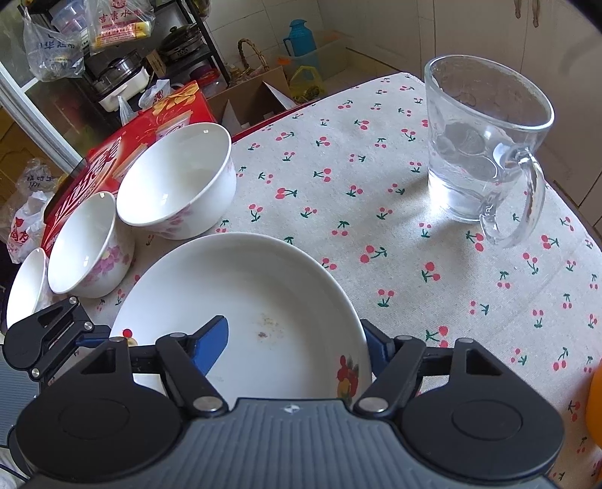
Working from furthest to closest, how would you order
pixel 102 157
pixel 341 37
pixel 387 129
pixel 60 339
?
pixel 341 37 → pixel 102 157 → pixel 387 129 → pixel 60 339

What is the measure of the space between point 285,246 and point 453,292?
10.8 centimetres

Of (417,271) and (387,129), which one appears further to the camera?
(387,129)

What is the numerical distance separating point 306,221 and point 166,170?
0.143m

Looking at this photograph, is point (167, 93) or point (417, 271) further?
point (167, 93)

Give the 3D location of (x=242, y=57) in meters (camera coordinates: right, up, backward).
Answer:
(-0.261, 1.059, -1.181)

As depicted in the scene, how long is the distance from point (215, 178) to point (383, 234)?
0.120m

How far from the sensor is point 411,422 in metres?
0.048

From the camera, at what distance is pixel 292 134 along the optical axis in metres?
0.254

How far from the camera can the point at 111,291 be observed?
0.220m

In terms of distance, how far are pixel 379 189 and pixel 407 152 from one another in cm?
4.9

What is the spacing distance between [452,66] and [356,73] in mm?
1406

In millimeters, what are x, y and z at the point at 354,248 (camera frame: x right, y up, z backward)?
(42, 7, -186)

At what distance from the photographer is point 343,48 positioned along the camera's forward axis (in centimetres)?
116.3

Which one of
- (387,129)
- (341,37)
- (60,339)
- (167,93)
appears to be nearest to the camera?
(60,339)

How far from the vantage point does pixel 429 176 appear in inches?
7.24

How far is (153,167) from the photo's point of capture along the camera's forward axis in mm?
227

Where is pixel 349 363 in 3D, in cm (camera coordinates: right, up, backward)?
(2.5, -4.6, -11.6)

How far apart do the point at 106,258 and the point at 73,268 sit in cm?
8.5

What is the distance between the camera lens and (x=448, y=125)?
12.0 centimetres

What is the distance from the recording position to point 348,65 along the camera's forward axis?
4.099 feet

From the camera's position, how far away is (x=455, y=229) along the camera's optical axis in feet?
0.560

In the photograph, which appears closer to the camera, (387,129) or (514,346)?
(514,346)
